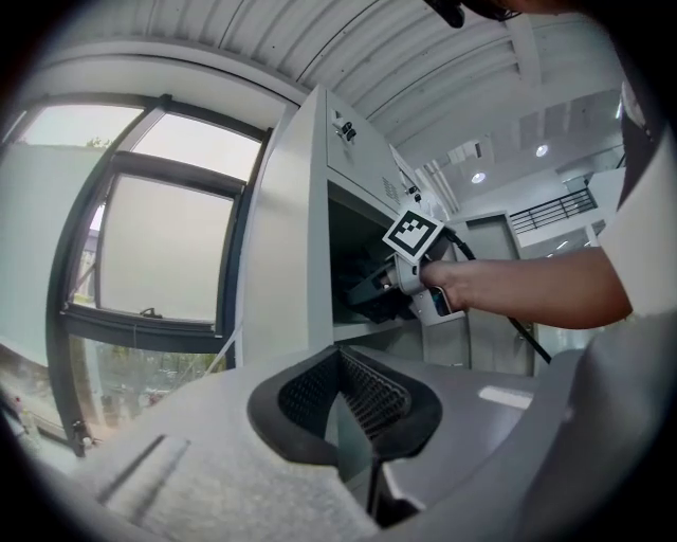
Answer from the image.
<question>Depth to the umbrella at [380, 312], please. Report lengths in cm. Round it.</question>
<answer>26 centimetres.</answer>
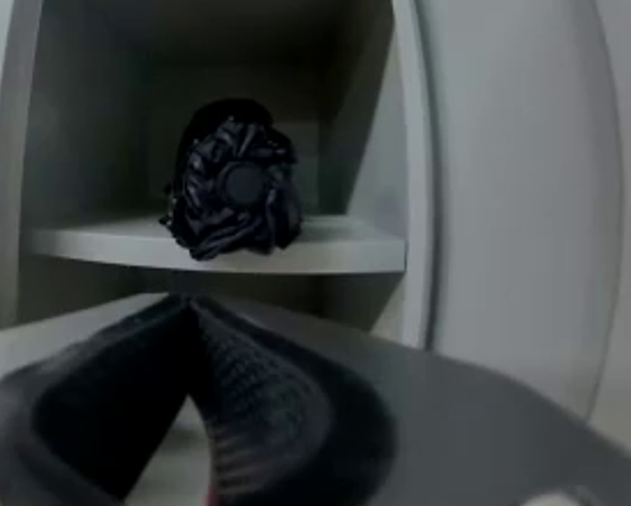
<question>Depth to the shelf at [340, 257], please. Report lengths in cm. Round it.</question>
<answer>25 centimetres.</answer>
